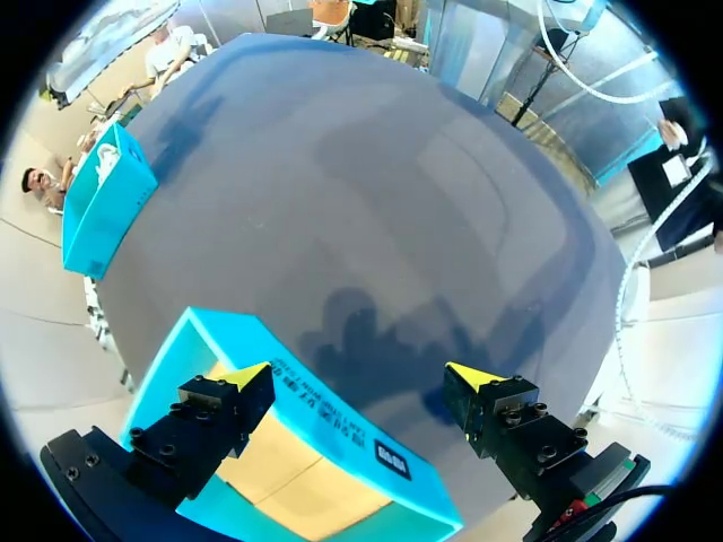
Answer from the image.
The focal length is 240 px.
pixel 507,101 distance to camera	119.9 cm.
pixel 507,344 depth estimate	30.3 cm.
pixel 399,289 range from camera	32.2 cm.
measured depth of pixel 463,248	33.2 cm.
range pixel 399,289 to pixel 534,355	25.8 cm.
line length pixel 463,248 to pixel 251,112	51.9 cm.
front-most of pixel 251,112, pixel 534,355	Pixel 534,355.
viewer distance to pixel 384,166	36.0 cm.
